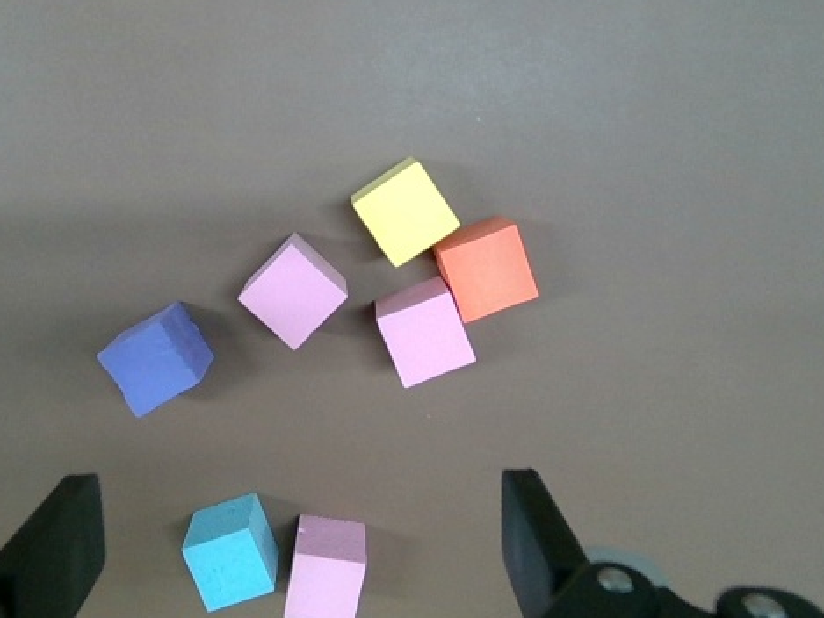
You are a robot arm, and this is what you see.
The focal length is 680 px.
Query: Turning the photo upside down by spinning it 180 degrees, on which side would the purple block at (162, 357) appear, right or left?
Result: Right
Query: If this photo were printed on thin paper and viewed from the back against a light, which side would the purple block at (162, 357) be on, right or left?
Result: Right
